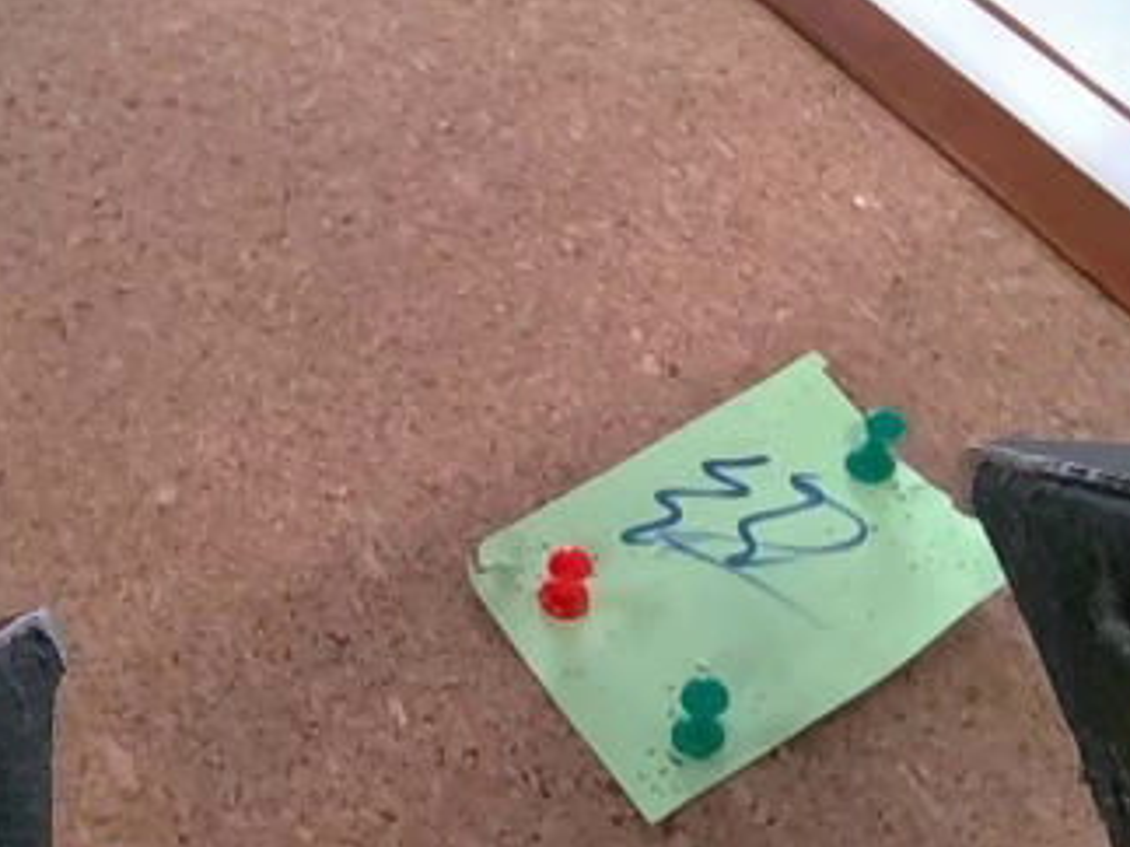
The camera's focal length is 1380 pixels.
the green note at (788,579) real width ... 51 millimetres
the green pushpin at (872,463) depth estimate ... 224 millimetres
